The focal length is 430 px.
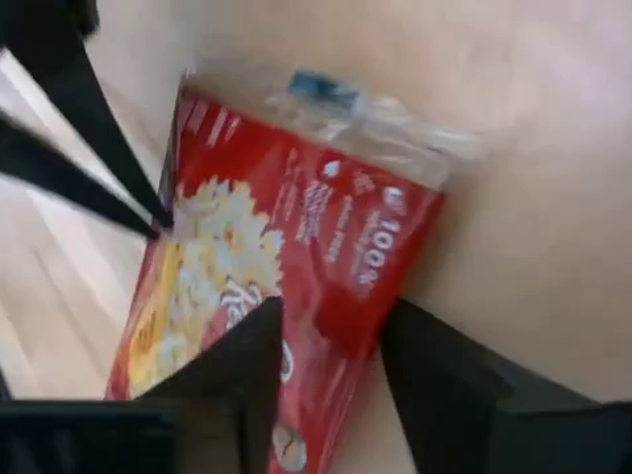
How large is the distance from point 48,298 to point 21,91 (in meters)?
0.127

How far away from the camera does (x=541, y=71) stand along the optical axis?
0.091 m

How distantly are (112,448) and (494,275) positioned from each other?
0.087m

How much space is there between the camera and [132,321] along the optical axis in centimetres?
16.3

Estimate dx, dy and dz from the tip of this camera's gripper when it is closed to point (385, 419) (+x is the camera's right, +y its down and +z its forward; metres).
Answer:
(0.016, 0.031, 0.007)

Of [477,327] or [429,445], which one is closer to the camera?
[429,445]

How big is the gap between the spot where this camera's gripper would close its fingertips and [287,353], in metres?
0.018

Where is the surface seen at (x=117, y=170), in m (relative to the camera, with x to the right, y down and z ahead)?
(-0.063, -0.021, 0.132)

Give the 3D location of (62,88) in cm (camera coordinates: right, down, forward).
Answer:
(-7.3, -4.3, 11.7)

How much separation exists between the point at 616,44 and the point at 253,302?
102mm

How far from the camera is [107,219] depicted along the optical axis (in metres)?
0.134

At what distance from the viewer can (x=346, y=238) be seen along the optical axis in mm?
106

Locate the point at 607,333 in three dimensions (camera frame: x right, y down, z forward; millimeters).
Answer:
(58, 19, 88)

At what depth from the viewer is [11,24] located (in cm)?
10.1

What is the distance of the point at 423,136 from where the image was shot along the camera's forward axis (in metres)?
0.106

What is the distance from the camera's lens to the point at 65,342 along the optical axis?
23.7 cm

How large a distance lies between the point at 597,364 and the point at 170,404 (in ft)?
0.291

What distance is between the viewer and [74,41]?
0.375 ft

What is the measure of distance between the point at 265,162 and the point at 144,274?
71 millimetres

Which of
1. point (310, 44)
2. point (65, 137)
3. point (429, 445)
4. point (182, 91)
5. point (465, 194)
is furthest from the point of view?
point (65, 137)

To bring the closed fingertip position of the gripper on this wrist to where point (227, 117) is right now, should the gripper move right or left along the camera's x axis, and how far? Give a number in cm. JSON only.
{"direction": "left", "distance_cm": 3.1}

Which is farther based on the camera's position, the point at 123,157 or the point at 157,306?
the point at 157,306

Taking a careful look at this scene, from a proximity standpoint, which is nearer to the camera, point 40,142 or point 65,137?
point 40,142

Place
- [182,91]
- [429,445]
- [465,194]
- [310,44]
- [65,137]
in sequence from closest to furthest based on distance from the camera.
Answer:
[429,445] < [465,194] < [310,44] < [182,91] < [65,137]

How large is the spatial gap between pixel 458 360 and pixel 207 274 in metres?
0.088

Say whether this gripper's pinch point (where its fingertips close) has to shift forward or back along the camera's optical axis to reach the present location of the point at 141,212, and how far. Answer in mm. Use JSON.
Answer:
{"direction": "forward", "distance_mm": 32}

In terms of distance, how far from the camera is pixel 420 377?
8.1 centimetres
